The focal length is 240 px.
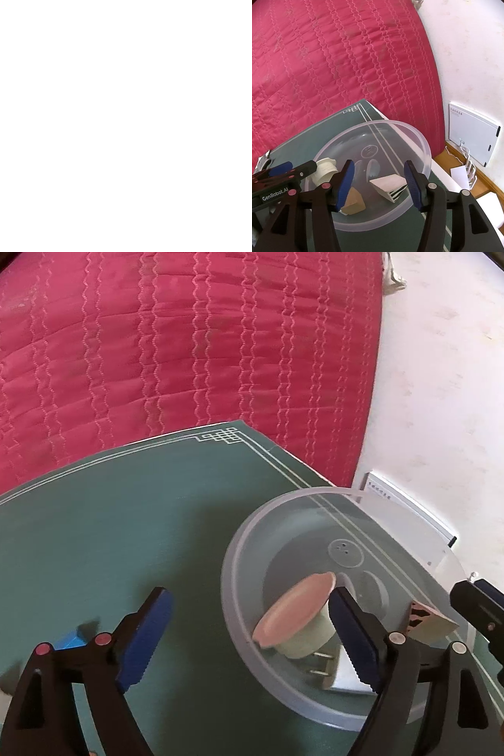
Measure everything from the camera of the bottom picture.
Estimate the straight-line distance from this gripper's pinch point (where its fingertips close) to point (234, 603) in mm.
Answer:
22

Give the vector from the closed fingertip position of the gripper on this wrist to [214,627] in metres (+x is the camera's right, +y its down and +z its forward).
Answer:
(-0.028, 0.044, 0.028)

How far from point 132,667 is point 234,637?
72 mm

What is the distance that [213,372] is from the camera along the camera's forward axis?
1.379 ft

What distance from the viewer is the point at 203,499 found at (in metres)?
0.273

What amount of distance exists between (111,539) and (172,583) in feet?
0.302

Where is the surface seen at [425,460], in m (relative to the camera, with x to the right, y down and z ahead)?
(0.547, -0.151, 0.603)

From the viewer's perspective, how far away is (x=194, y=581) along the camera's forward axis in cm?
18.7

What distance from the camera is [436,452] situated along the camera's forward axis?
0.560m

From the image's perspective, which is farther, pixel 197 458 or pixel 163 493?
pixel 197 458

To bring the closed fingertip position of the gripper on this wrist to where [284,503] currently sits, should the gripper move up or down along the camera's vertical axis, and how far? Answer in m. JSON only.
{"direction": "up", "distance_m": 0.046}

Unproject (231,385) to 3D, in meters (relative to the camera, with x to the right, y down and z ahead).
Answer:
(-0.042, -0.248, 0.454)

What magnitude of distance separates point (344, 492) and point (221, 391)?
1.122 ft

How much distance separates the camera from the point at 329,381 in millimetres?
560

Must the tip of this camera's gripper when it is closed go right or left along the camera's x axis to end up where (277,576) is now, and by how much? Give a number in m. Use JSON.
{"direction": "right", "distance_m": 0.021}

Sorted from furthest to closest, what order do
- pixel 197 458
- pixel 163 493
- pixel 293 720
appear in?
pixel 197 458
pixel 163 493
pixel 293 720

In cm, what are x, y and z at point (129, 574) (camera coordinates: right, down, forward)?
(-10.9, 6.0, 18.5)

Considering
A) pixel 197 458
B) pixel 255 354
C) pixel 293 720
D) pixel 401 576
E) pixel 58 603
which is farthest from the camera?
pixel 255 354

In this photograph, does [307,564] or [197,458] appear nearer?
[307,564]

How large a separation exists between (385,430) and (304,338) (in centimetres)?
43.3

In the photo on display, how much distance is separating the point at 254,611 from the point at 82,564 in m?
0.173

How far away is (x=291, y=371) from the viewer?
1.630 ft

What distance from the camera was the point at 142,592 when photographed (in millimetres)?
172

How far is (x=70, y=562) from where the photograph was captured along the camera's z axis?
0.608 feet

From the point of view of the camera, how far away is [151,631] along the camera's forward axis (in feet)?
0.268

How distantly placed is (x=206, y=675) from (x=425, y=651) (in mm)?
131

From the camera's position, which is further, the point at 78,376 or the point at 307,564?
the point at 78,376
